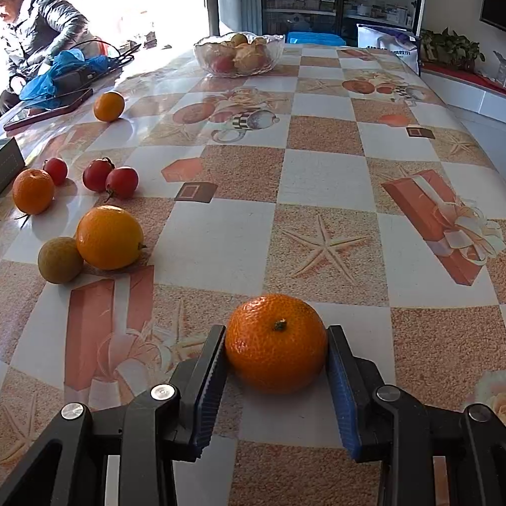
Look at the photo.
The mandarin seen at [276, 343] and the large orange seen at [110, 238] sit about 9.5 centimeters from each other.
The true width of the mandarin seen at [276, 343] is 3.5 centimeters.
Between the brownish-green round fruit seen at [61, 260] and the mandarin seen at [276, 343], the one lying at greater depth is the brownish-green round fruit.
